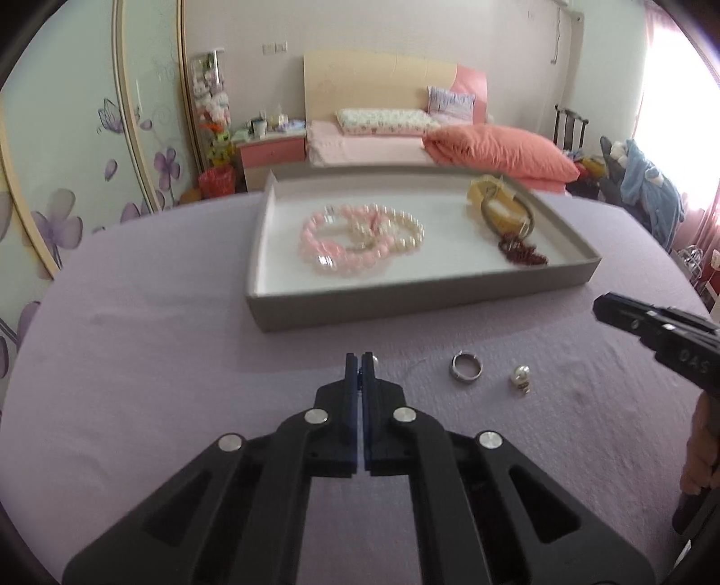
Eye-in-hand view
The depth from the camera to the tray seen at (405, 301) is eighteen centimetres.
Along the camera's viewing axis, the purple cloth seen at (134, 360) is sixteen centimetres out.
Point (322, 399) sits nine centimetres from the camera.
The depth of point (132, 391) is fourteen centimetres.
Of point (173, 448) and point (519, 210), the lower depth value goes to point (173, 448).
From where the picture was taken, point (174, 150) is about one hundred thirty-two centimetres away.
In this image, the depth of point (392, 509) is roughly eleven centimetres.
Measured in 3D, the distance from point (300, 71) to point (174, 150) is one hundred four centimetres.
